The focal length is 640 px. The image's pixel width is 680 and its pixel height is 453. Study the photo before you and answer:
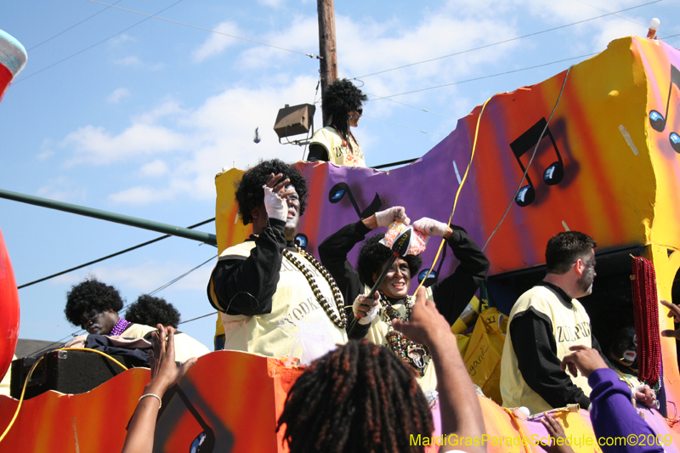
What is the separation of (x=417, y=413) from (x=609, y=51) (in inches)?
147

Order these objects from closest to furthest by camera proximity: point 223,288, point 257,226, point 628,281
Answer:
1. point 223,288
2. point 257,226
3. point 628,281

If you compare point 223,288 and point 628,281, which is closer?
point 223,288

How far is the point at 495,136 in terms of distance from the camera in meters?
5.02

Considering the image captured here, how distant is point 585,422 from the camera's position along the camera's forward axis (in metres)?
3.05

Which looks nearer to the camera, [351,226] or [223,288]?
[223,288]

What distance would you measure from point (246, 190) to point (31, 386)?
167 cm

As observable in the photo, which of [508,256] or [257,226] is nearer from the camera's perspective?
[257,226]

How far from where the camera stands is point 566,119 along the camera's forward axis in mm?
4555

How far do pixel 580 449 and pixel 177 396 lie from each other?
6.00 feet

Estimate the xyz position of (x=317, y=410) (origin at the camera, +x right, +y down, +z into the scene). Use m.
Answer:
(-0.05, 0.40, 1.39)

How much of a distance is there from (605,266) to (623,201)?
618mm

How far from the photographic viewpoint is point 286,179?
123 inches

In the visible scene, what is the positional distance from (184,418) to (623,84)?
11.3 ft

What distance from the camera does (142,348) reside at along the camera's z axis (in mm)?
3990

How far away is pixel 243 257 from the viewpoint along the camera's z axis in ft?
10.1

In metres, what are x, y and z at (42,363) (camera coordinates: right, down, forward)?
(-1.69, 0.78, 3.64)

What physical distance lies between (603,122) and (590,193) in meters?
0.48

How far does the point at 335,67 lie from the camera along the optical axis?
29.1 feet

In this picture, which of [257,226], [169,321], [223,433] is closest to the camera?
[223,433]

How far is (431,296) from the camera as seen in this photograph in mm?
3992

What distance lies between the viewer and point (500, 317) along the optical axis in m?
4.72

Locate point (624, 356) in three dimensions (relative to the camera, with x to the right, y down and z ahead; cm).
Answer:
(198, 91, 446)
